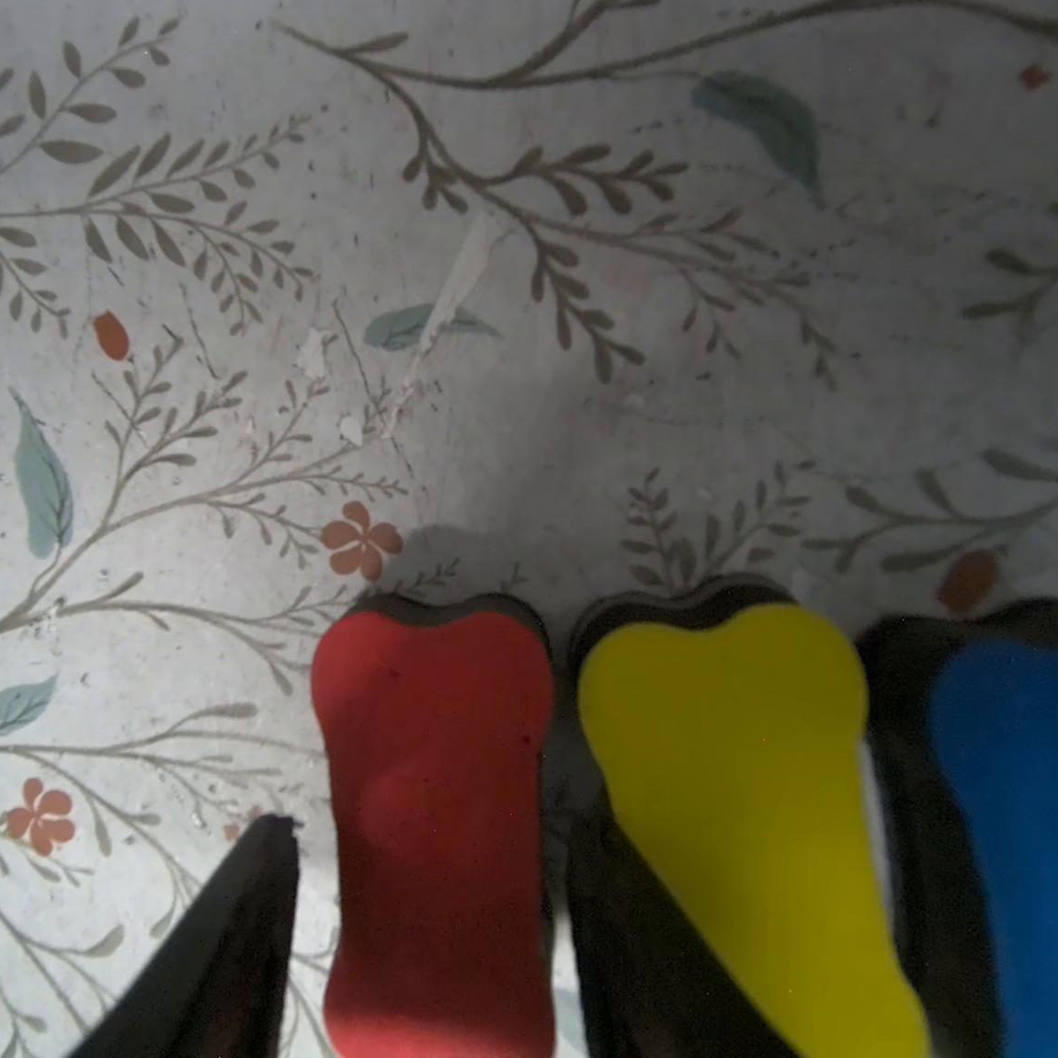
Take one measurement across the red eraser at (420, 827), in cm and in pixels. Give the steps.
Actual size ~ 3.2 cm
Edge pixels: (337, 827), (541, 827)
Size in the image = 541 - 337 = 204 px
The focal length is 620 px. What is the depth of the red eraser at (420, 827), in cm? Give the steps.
Distance = focal length * actual size / size in the image = 620 * 3.2 / 204 = 9.7 cm
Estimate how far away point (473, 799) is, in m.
0.096
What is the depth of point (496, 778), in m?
0.095
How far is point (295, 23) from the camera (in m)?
0.117
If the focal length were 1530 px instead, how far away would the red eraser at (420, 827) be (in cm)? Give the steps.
Distance = focal length * actual size / size in the image = 1530 * 3.2 / 204 = 24.0 cm
